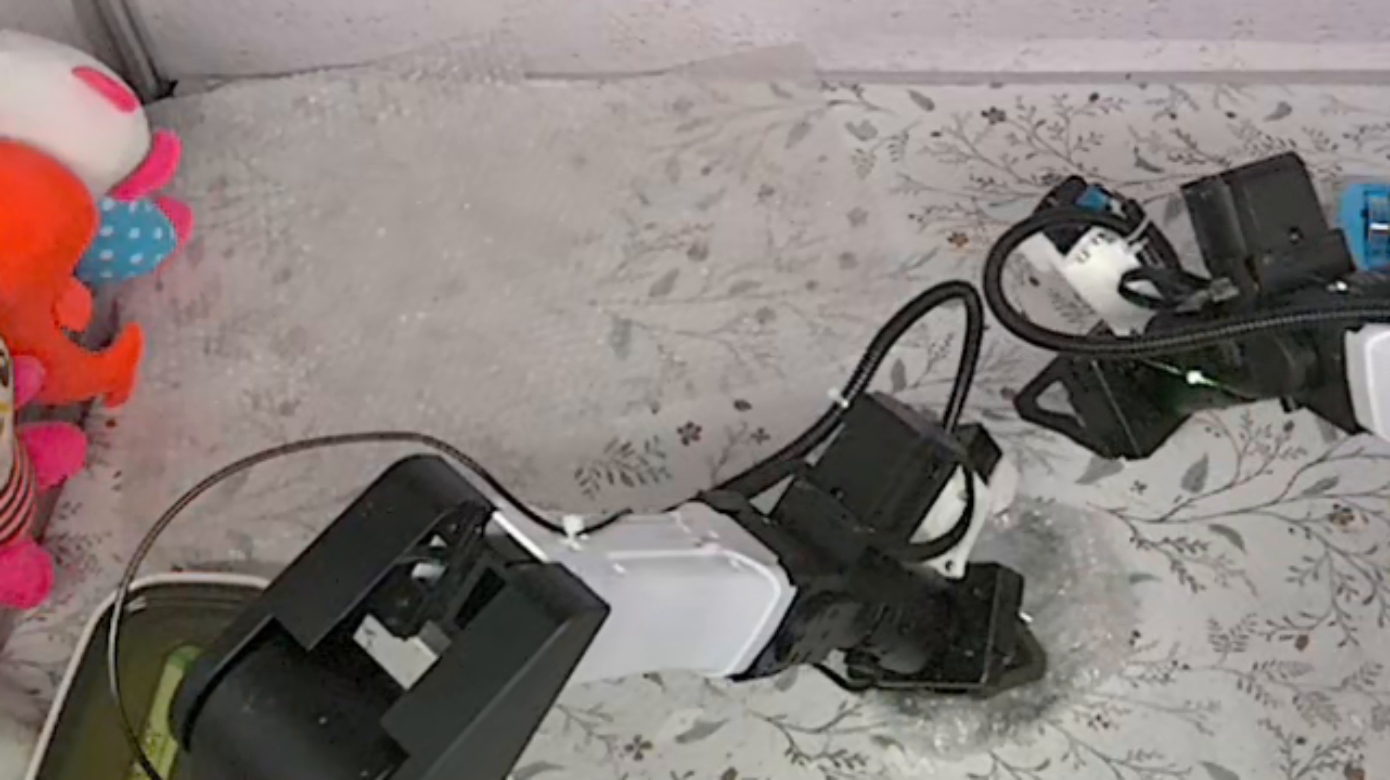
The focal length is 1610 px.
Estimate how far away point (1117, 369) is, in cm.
86.3
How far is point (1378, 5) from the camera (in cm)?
124.6
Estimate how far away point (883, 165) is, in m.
1.200
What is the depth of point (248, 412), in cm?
105.1
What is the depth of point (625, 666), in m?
0.621
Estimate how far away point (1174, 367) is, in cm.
84.8
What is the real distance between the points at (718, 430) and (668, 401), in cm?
3.8
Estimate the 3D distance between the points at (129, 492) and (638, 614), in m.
0.558
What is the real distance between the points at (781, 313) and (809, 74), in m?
0.233
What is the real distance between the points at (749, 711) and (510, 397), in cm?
26.5
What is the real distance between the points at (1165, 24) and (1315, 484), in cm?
40.4
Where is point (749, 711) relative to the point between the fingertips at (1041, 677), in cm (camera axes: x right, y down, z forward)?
-16.8, 2.1, 0.3
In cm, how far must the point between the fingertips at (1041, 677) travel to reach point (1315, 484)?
23.0
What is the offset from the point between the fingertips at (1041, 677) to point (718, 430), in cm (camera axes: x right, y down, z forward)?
-19.5, -12.6, 12.8
